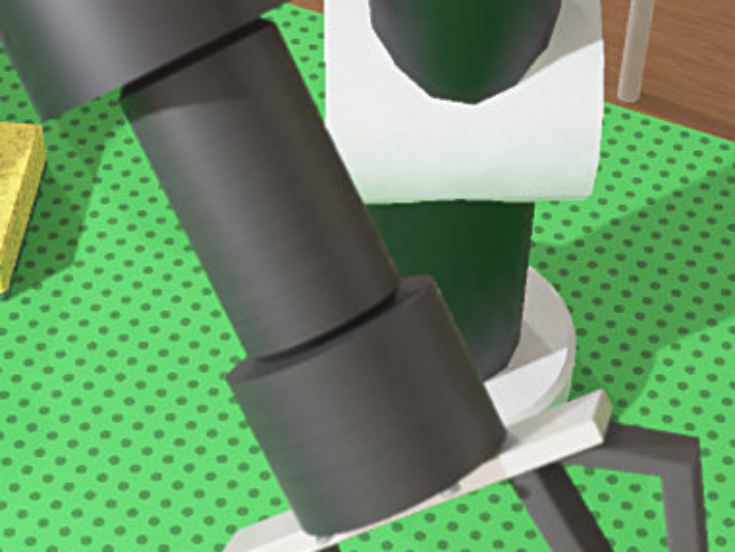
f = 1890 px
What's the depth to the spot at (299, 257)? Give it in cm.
The camera is 43.7cm from the spot at (299, 257).
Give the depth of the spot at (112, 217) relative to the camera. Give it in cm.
Maybe 102.8cm.
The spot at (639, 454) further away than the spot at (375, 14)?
Nope
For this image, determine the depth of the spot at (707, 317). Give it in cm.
Roughly 98.4cm from the viewpoint.
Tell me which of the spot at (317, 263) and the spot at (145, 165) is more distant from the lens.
The spot at (145, 165) is more distant.
